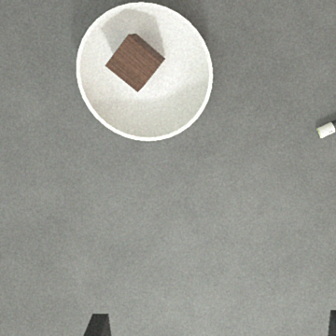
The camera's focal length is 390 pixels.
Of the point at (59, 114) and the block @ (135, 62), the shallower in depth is the block @ (135, 62).
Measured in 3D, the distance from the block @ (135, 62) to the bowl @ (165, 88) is 57 millimetres.
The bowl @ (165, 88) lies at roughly 379 millimetres from the camera.
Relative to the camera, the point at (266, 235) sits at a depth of 427 millimetres.
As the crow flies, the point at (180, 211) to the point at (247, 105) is 134 millimetres.
